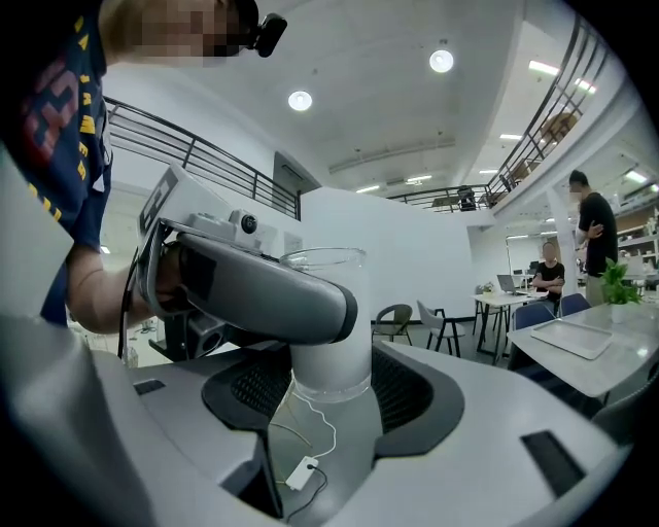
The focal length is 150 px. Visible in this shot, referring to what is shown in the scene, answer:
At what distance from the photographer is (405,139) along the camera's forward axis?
4698 mm

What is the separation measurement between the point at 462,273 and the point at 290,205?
475.5 centimetres

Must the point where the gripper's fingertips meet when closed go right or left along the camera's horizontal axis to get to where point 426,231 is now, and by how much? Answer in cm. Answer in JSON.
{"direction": "right", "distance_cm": 209.7}

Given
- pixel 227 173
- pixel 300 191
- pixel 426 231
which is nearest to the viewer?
pixel 227 173

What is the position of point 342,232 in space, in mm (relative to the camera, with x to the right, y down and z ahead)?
(303, -790, 3790)

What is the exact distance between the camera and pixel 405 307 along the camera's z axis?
6.787ft

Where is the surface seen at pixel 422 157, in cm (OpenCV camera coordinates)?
(403.2, -462.7, 540.2)

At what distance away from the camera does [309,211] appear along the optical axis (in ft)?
13.806

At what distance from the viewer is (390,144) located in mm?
5024

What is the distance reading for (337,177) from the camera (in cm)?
690.8

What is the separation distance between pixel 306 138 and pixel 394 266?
5.192 meters

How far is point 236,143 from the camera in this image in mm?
2613

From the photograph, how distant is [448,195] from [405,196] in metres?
1.465

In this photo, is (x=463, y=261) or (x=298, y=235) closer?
(x=463, y=261)

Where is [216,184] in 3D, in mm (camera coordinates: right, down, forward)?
(-1986, -1390, 2191)

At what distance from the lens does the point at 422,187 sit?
6.872 meters

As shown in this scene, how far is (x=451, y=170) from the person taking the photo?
18.538ft

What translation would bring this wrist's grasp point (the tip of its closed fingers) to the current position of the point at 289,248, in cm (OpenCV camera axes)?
(-100.3, -43.9, 370.6)

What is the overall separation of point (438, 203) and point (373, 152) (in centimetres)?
337.0

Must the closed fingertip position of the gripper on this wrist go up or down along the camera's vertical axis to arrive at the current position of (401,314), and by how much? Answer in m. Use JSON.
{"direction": "down", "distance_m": 0.657}

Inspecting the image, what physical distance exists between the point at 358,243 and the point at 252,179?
9.455 feet

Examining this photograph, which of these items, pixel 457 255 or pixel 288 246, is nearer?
pixel 457 255

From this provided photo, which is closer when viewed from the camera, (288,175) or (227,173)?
(227,173)

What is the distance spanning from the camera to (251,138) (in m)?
2.994

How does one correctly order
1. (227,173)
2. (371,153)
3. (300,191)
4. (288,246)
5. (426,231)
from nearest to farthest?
1. (227,173)
2. (426,231)
3. (288,246)
4. (300,191)
5. (371,153)

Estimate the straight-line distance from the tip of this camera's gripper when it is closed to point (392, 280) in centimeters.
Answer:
348.3

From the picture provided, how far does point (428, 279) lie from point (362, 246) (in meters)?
1.639
